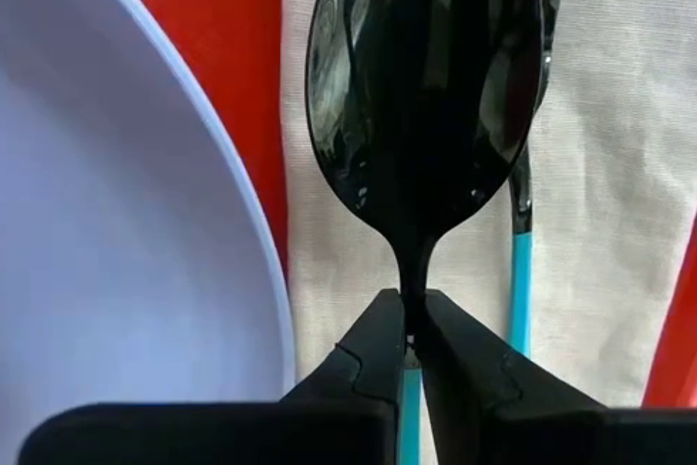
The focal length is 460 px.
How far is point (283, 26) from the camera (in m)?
0.107
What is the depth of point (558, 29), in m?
0.115
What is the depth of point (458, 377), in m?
0.068
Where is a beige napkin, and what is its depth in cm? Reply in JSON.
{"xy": [653, 29], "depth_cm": 11.8}
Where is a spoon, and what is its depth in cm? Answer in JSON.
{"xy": [423, 68], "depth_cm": 9.2}
